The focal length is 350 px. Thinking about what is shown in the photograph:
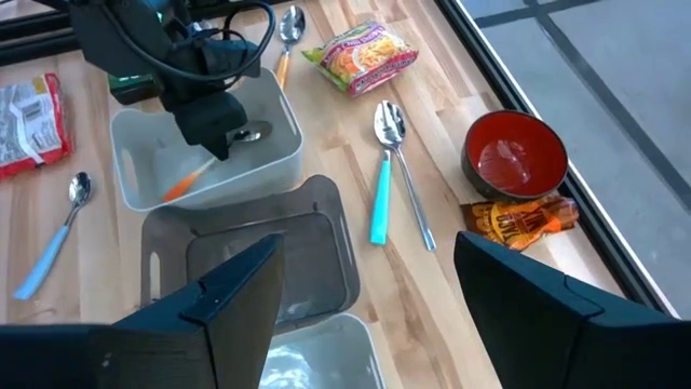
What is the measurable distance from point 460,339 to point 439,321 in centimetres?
2.7

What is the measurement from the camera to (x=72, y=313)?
380 mm

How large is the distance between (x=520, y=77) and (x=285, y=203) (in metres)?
1.614

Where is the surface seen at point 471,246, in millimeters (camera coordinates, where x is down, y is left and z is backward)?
(15, -35, -95)

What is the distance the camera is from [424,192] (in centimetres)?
44.3

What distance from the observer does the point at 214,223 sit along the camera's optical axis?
1.341ft

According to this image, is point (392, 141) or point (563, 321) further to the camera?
point (392, 141)

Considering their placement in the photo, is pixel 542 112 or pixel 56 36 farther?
pixel 542 112

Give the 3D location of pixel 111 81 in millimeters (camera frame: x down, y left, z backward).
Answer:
(-151, 318, -478)

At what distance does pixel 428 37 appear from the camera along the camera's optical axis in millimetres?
556

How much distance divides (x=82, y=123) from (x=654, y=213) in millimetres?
1809

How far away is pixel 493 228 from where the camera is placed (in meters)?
0.417

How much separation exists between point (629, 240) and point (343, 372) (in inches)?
56.34

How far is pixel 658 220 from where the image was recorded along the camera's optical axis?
1.338 metres

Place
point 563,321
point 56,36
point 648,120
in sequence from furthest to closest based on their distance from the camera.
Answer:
1. point 648,120
2. point 56,36
3. point 563,321

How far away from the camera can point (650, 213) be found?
1.350 m

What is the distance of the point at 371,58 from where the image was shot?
1.522 ft
